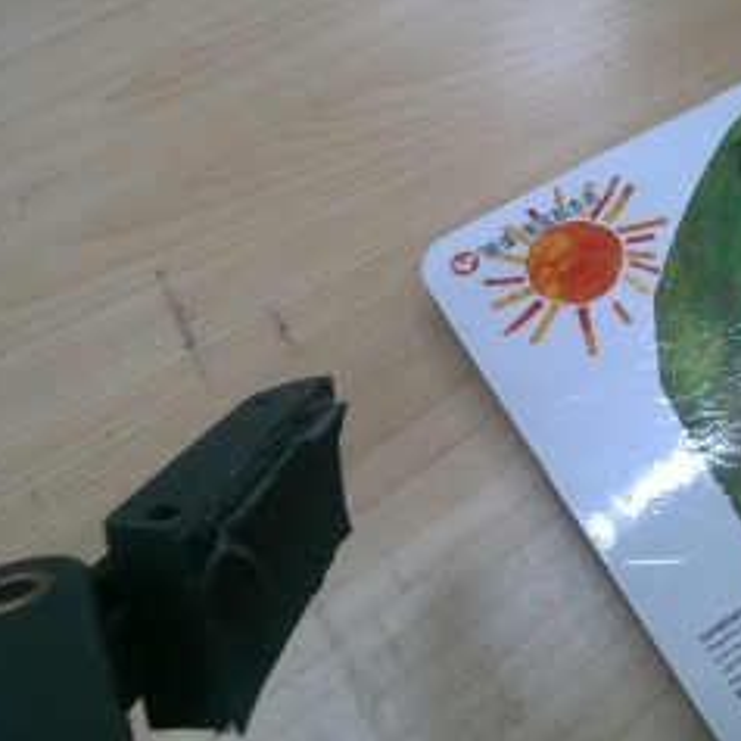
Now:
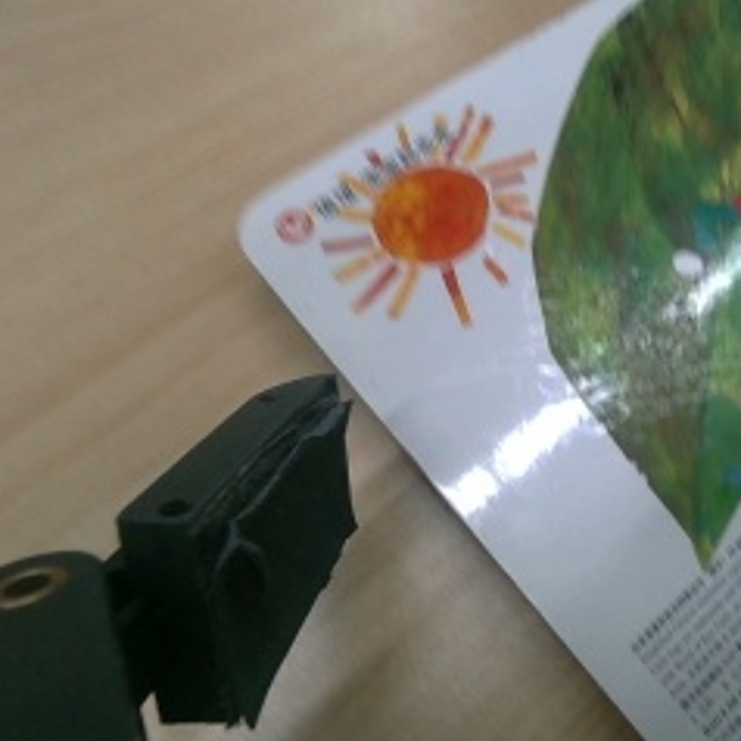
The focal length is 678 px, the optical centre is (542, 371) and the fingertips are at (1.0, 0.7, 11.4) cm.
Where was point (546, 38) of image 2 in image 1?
[688, 123]
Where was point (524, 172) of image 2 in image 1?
[655, 233]
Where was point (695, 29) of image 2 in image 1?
out of view
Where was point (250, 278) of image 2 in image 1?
[428, 303]
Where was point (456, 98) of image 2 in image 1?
[606, 169]
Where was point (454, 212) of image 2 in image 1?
[593, 262]
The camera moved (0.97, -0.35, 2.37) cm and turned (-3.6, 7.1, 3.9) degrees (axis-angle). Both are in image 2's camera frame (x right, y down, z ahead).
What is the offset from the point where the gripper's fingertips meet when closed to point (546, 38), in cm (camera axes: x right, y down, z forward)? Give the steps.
Match in image 1: (688, 123)
Lens distortion: small
Without the rotation = (688, 123) rotated by (3.6, -7.1, -3.9) degrees = (586, 72)
Shift in x = 586 - 546 = 40 px
Pixels from centre = 586 - 542 = 44 px
Depth = (focal length * move right - pixels from centre * move ahead) / shift = (678 * 0.97 - 44 * 2.37) / 40 = (657.66 - 104.28) / 40 = 553.38 / 40 = 13.8 cm
Right of the camera = (x - centre x) * depth / focal length = (546 - 542) * 13.8 / 678 = 0.1 cm
Down from the camera = (y - centre y) * depth / focal length = (38 - 371) * 13.8 / 678 = -6.8 cm
From the fingertips = (right, down, depth) - fingertips = (0.1, -6.8, 13.8) - (1.0, 0.7, 11.4) = (-0.9, -7.5, 2.4) cm
Between the fingers? no
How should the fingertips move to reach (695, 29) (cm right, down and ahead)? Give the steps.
Match in image 1: out of view, so can't triangulate
Depth by eye ~ 14.7 cm
Right of the camera = (x - centre x) * depth / focal length = (695 - 542) * 14.7 / 678 = 3.3 cm
Down from the camera = (y - centre y) * depth / focal length = (29 - 371) * 14.7 / 678 = -7.4 cm
From the fingertips = (right, down, depth) - fingertips = (3.3, -7.4, 14.7) - (1.0, 0.7, 11.4) = (2.3, -8.1, 3.3) cm
Between the fingers? no
